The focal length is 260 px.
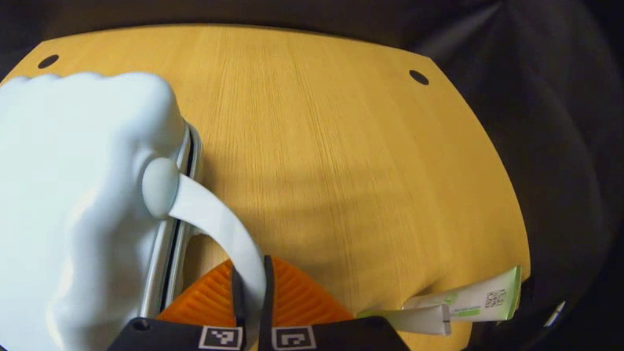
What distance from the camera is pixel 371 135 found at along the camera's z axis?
36.7 cm

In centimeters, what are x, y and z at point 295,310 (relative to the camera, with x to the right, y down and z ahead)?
(-0.3, 6.4, 9.1)

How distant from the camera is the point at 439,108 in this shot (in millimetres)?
477

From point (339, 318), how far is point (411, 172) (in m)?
0.30

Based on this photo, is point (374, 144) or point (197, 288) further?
point (374, 144)

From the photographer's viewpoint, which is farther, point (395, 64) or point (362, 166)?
point (395, 64)

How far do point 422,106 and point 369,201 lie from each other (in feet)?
0.95

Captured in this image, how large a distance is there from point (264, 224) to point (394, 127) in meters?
0.27

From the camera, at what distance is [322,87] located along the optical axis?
0.40 meters

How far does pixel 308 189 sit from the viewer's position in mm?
289

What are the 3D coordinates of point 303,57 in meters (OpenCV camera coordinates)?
(-0.007, -0.255, 0.435)

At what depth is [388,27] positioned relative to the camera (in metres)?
0.49

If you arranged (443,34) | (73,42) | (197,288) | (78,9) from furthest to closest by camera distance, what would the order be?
1. (443,34)
2. (73,42)
3. (78,9)
4. (197,288)

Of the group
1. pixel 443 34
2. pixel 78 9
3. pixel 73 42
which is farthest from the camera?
pixel 443 34

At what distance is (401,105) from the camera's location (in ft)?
1.43

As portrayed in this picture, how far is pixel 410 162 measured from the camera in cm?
36.2

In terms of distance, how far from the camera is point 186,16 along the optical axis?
37.3 cm

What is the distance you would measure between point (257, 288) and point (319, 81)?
0.39 m

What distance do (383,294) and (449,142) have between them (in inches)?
12.90

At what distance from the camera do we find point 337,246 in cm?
26.3

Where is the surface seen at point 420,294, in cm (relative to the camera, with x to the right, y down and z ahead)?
(14.2, 16.6, 25.8)

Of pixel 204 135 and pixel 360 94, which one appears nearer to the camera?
pixel 204 135

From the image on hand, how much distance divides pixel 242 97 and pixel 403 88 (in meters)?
0.33
